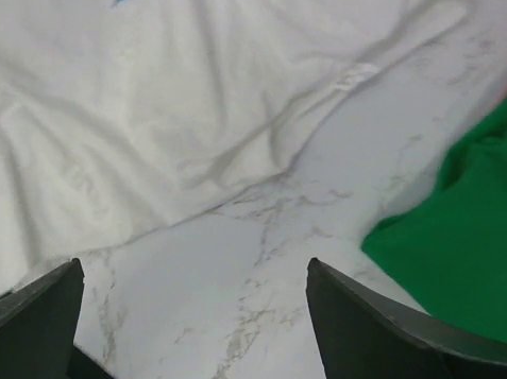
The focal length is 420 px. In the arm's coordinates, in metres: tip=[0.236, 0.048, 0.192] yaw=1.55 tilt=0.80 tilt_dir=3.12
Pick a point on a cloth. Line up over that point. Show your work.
Cloth: pixel (119, 98)
Where the gripper would land: (195, 229)
Offset right in the image ≈ -0.057 m
Offset up in the image ≈ 0.102 m
Image right, in the arm's axes = (cos(yaw), sin(yaw)) = (cos(1.55), sin(1.55)) = (0.021, 1.000)
Image up, in the arm's axes = (-sin(yaw), cos(yaw)) = (-1.000, 0.021)
Move = offset right × image right + offset up × image up = -0.057 × (0.021, 1.000) + 0.102 × (-1.000, 0.021) = (-0.103, -0.055) m
New position = tip + move = (0.236, 0.048) + (-0.103, -0.055) = (0.133, -0.007) m
Length of the move = √((-0.103)² + (-0.055)²) = 0.117 m
Lined up to begin with (within 0.02 m)? 0.117 ≥ 0.02, so no
